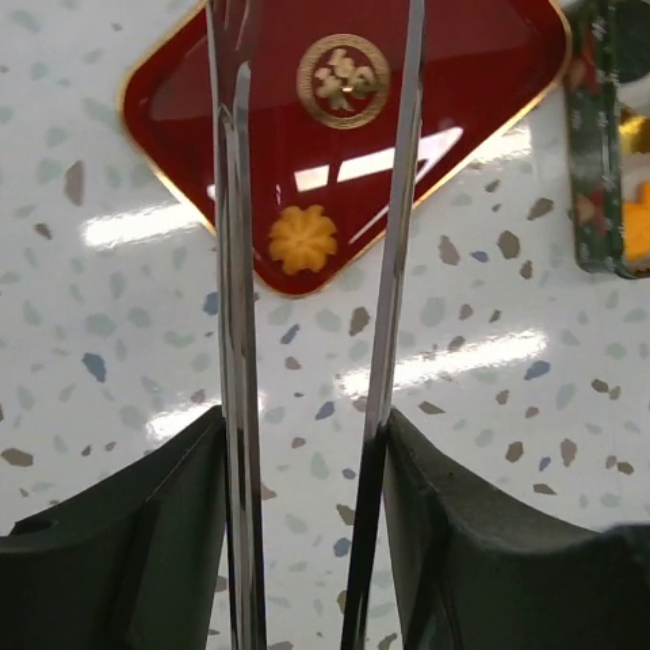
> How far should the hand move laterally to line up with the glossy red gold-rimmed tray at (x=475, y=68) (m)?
I'd say 0.10 m right.
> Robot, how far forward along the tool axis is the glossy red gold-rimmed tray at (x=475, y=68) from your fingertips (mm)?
Roughly 254 mm ahead of the tips.
